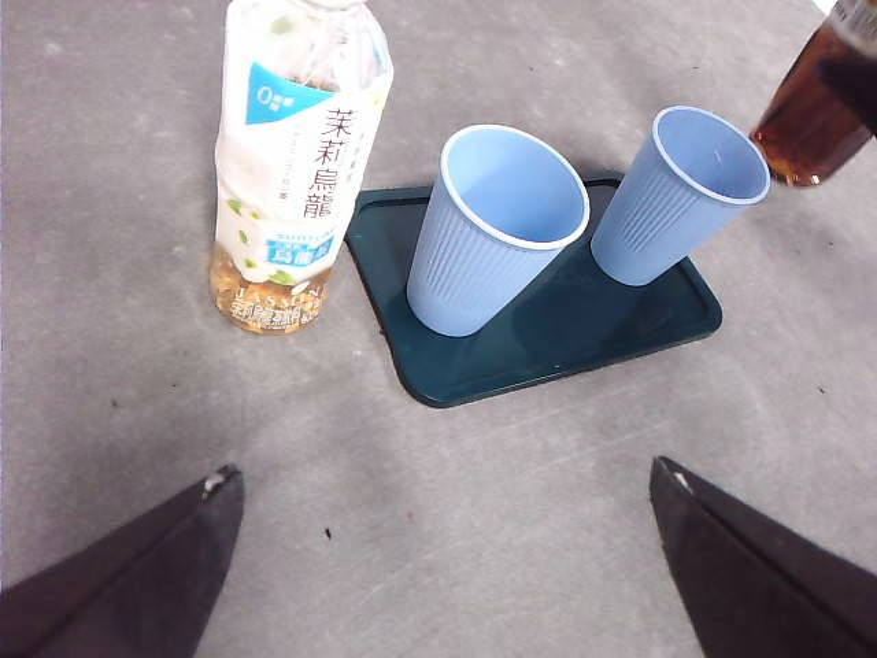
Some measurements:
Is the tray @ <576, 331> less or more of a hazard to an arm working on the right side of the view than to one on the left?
more
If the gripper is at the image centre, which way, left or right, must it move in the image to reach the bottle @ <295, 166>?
left
